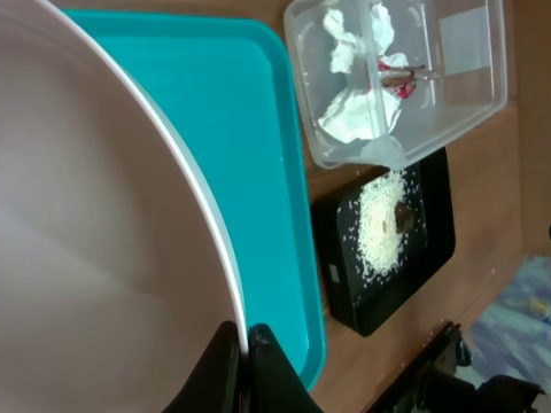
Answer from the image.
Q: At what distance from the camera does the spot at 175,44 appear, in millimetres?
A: 317 mm
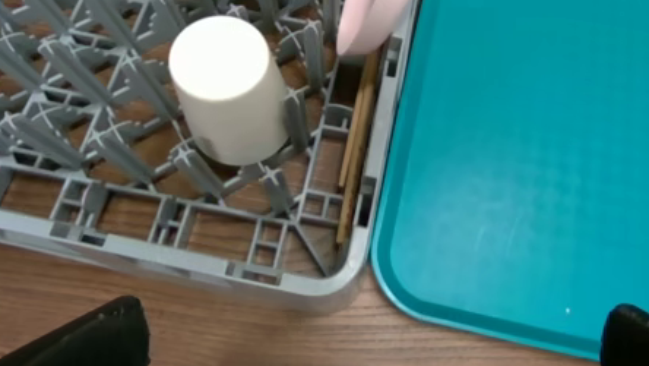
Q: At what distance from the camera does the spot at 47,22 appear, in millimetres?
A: 387 mm
